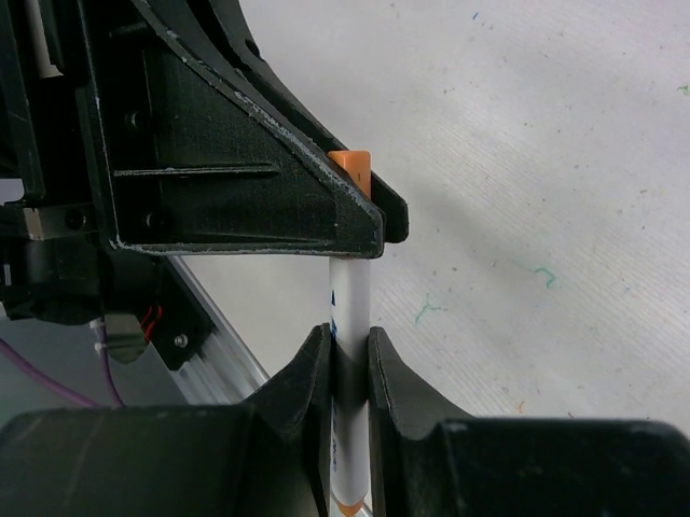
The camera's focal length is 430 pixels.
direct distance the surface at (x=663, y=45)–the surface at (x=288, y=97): 28.3 centimeters
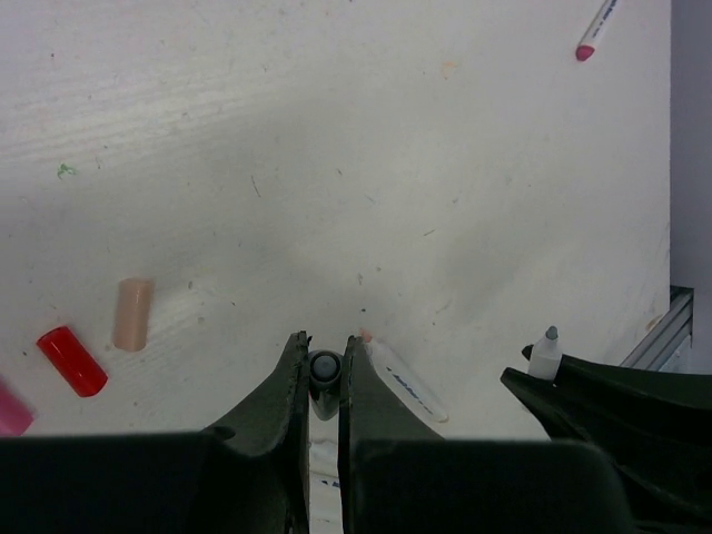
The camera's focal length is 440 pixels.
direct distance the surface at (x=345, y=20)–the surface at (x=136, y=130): 12.6 centimeters
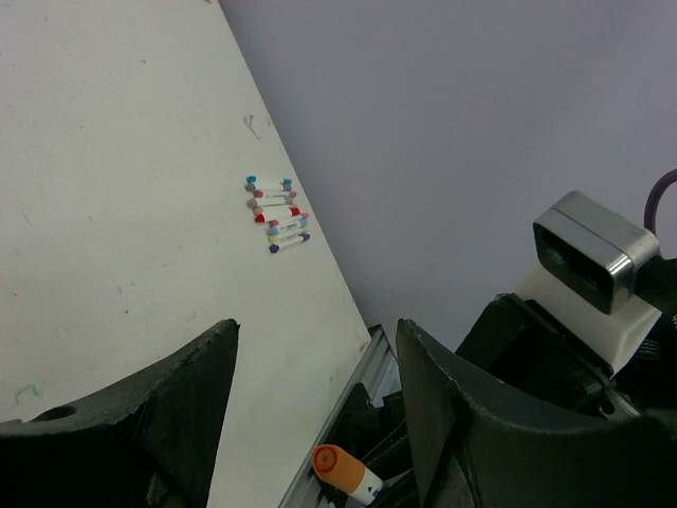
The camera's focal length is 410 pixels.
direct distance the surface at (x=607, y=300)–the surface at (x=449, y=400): 12.5 centimeters
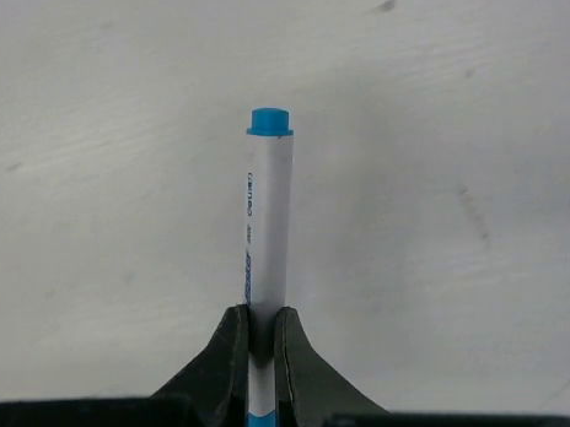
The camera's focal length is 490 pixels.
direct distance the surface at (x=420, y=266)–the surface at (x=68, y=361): 16.8 centimeters
